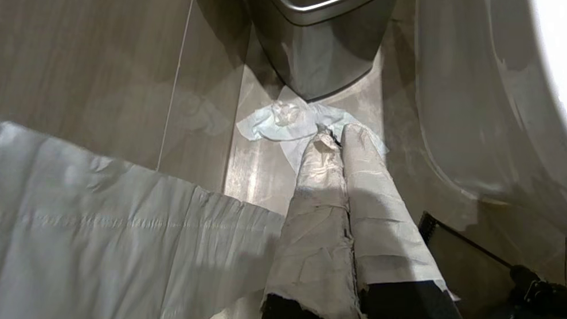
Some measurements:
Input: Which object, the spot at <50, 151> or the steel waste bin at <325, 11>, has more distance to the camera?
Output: the steel waste bin at <325, 11>
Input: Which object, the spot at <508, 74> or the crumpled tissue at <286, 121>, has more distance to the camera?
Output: the crumpled tissue at <286, 121>
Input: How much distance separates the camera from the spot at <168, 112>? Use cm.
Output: 41.5cm
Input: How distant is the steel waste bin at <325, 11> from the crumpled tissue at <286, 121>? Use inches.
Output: 11.2in
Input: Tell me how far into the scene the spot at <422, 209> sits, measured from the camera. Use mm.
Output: 638mm
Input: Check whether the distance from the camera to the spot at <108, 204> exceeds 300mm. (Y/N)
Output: N
